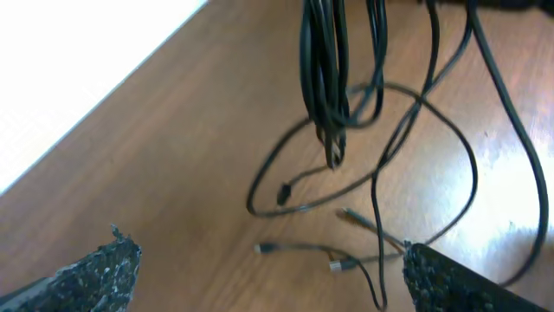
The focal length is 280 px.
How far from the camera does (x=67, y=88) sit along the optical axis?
1.518 ft

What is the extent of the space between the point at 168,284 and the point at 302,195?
19.9 cm

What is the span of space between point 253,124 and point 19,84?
34.6cm

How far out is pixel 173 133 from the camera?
45.5cm

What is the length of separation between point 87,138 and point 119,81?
13.0 centimetres

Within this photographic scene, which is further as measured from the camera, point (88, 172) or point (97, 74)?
point (97, 74)

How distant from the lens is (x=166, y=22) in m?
0.570

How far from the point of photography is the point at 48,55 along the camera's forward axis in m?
0.424

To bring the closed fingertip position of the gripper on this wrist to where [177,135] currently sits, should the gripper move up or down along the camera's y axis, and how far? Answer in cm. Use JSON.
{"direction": "up", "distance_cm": 6.7}

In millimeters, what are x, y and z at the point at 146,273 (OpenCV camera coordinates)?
(-164, 146, 350)

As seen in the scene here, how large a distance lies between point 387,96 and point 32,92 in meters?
0.545

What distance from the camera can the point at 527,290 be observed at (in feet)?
0.951

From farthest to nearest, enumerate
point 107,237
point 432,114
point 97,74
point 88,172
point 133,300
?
point 97,74 → point 88,172 → point 432,114 → point 107,237 → point 133,300

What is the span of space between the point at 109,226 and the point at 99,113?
0.226m

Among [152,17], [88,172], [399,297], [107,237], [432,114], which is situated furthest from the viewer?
[152,17]

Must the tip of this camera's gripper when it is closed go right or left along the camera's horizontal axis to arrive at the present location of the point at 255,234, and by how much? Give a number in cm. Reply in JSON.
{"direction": "left", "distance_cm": 2.7}

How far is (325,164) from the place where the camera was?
15.46 inches

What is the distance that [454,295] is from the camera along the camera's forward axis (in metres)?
0.075

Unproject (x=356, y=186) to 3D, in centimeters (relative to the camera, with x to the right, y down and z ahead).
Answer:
(10.3, 4.0, 37.0)

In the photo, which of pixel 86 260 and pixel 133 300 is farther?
pixel 133 300

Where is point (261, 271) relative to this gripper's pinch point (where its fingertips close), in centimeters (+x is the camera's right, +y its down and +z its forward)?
(-1.8, 10.3, 23.8)

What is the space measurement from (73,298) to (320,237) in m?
0.304

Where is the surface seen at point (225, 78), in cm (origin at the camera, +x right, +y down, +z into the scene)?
(-9.3, -14.0, 50.3)

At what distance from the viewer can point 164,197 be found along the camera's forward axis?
1.313ft

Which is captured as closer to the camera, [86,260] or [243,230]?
[86,260]

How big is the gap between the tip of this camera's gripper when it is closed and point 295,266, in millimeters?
256

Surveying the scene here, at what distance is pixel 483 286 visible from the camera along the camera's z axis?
6.7 centimetres
